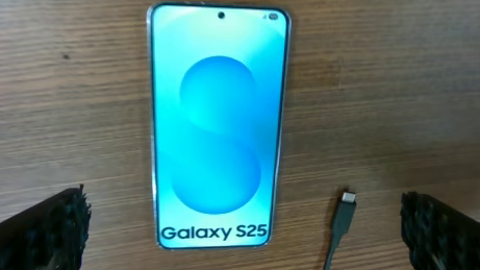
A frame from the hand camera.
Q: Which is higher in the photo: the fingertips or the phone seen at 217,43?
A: the phone seen at 217,43
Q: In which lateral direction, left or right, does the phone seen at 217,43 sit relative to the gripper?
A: left
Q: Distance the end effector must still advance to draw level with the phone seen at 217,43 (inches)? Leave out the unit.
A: 3.7
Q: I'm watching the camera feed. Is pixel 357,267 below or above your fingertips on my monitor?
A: below
